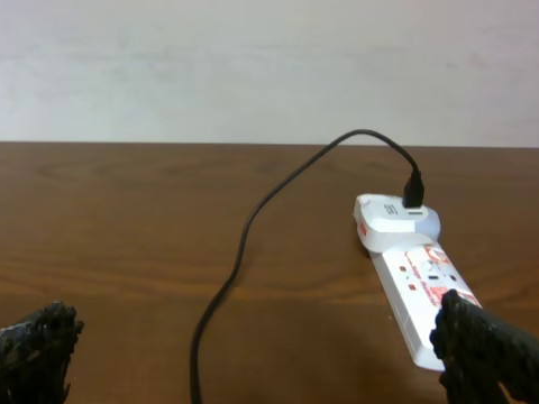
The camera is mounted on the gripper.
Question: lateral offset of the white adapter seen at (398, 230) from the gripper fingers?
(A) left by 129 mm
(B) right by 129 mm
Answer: B

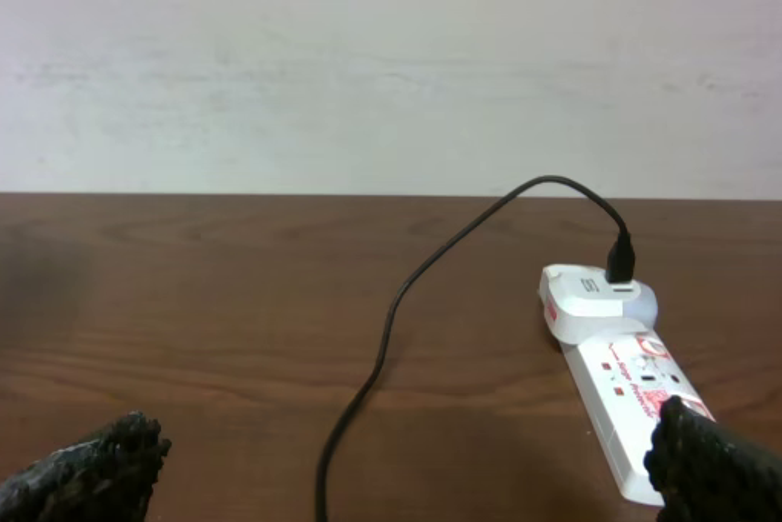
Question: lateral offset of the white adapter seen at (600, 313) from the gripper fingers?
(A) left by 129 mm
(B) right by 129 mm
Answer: B

